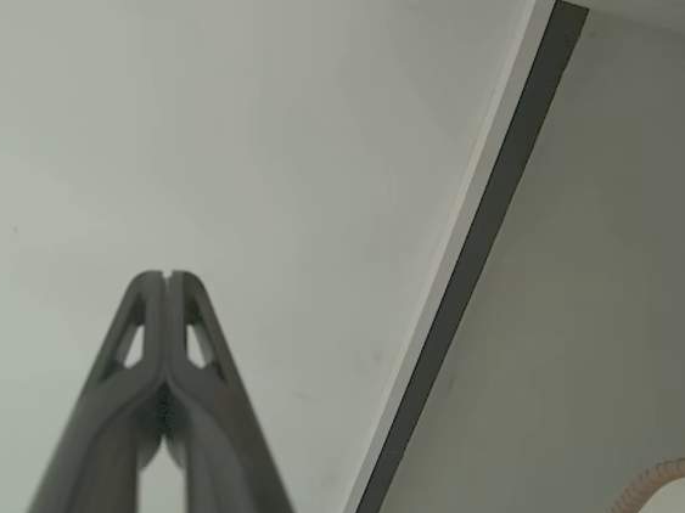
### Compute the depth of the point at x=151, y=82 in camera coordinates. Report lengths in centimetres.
60.2cm

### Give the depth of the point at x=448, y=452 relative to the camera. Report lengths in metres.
0.931m

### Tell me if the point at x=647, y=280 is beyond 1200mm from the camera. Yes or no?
no

